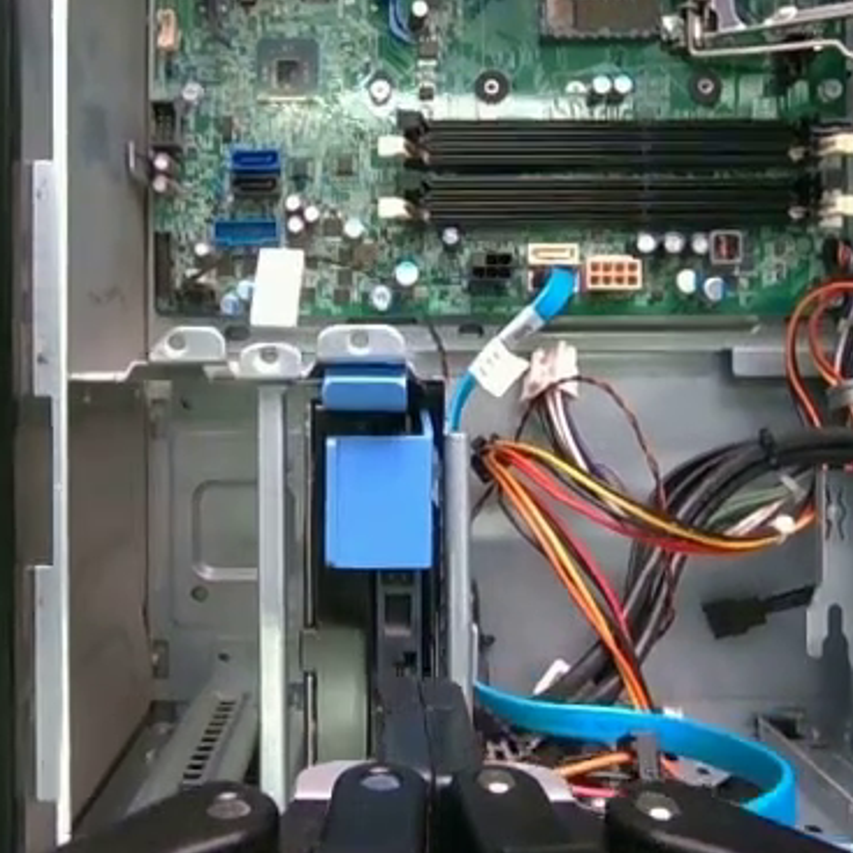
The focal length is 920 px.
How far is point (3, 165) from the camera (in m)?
0.17
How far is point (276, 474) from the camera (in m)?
0.18
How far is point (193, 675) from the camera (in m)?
0.33
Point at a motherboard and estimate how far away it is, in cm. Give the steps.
Pixel: (432, 84)
Opposite edges: (154, 57), (844, 57)
Size in pixels = 844 - 154 = 690 px
Physical size ~ 24.1 cm
Depth = focal length * physical size / size in pixels = 920 * 24.1 / 690 = 32.1 cm
